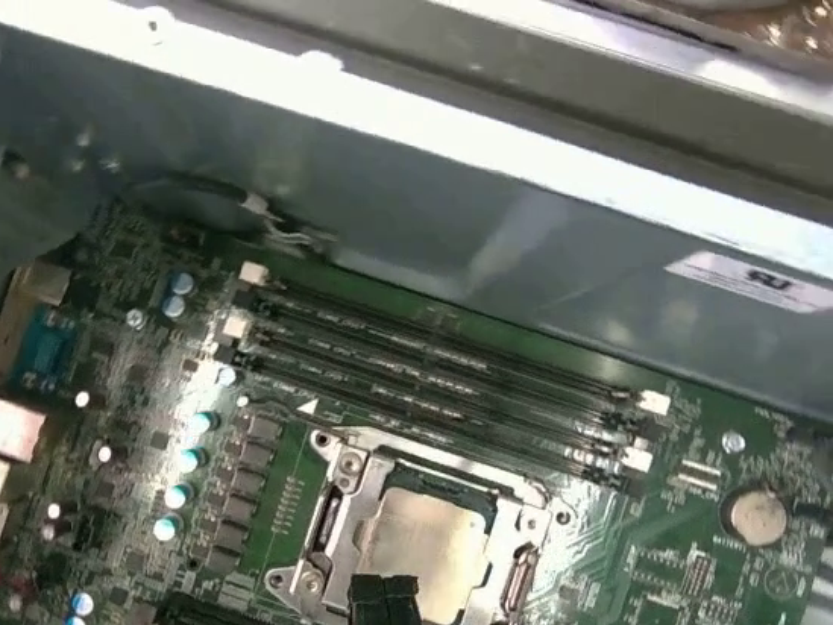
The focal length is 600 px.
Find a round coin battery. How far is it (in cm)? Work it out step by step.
Location: (757, 518)
Opposite edges: (722, 517), (788, 517)
Size in pixels = 788 − 722 = 66 px
Real size ≈ 2.3 cm
Distance from the camera = focal length × real size / size in pixels = 600 × 2.3 / 66 = 20.9 cm
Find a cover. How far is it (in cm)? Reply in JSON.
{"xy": [325, 524], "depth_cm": 22.1}
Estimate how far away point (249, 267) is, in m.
0.210
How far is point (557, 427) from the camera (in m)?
0.222
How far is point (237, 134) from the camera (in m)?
0.134
